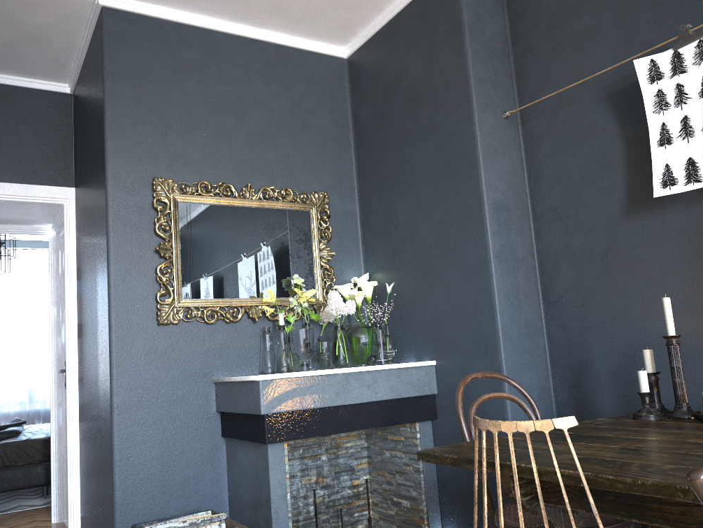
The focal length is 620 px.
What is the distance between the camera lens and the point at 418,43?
11.1ft

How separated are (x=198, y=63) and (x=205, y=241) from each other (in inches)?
40.5

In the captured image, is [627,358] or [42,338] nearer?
[627,358]

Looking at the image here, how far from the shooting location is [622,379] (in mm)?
2635

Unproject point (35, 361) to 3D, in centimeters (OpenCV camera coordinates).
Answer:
(-402, 124, 786)

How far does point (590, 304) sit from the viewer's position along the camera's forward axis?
9.12 ft

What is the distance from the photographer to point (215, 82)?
354 cm

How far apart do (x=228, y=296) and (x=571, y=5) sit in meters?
2.22

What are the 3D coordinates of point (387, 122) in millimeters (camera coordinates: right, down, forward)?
(211, -826, 3644)

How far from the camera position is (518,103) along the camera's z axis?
317 centimetres

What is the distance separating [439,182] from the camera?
3225mm

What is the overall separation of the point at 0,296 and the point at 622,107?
7605mm

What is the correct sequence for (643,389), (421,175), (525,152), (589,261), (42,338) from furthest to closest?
(42,338) → (421,175) → (525,152) → (589,261) → (643,389)

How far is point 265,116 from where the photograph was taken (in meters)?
3.67

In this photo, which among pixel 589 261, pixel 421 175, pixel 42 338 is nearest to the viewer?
pixel 589 261

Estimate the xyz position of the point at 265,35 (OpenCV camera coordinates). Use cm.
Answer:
(-51, -137, 375)

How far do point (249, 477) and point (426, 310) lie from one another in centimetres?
123

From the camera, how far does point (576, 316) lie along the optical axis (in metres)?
2.84

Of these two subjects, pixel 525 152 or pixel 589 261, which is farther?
pixel 525 152

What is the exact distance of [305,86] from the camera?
385cm

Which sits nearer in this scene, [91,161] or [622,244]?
[622,244]

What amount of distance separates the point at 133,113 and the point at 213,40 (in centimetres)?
68

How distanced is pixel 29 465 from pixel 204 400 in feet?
9.87
